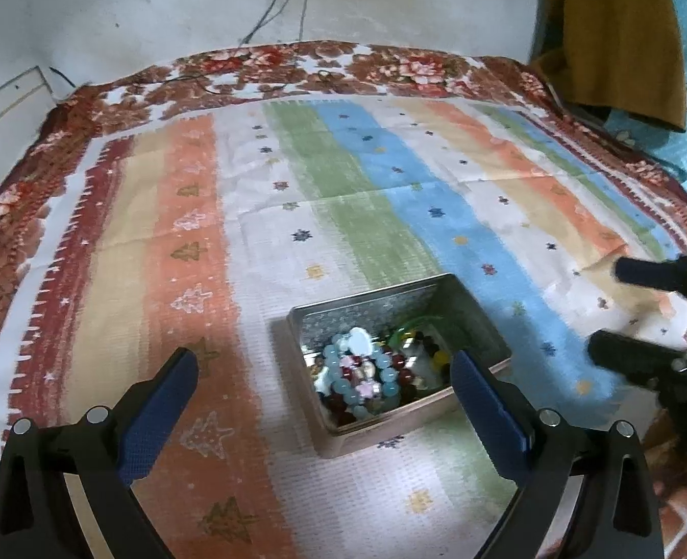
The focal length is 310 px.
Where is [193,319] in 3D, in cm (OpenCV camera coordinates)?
(-13.9, 3.9, 26.8)

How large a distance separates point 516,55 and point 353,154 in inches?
52.41

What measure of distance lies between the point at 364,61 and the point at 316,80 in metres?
0.22

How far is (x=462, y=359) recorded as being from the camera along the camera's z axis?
107 millimetres

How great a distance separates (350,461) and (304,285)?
6.85 inches

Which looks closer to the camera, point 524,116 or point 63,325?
point 63,325

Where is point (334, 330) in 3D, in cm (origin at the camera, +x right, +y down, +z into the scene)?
(-0.7, 4.0, 24.4)

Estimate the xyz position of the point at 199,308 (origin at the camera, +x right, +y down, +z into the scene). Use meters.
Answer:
(-0.136, 0.029, 0.277)

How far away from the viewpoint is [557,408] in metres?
0.23

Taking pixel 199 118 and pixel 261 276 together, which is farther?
pixel 199 118

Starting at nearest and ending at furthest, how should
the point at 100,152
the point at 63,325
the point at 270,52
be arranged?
the point at 63,325, the point at 100,152, the point at 270,52

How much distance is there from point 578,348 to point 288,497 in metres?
0.32

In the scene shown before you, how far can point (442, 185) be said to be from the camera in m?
0.46

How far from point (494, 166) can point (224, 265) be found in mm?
515

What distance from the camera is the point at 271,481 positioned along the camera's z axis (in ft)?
0.61

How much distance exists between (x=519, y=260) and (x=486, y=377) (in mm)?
332

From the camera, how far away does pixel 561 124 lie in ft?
2.78

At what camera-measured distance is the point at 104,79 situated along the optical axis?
711 mm

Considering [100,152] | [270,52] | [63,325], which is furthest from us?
[270,52]

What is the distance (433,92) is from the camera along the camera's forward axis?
0.84 metres

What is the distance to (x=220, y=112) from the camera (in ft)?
1.97

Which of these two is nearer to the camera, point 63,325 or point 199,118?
point 63,325

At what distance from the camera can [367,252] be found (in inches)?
13.94
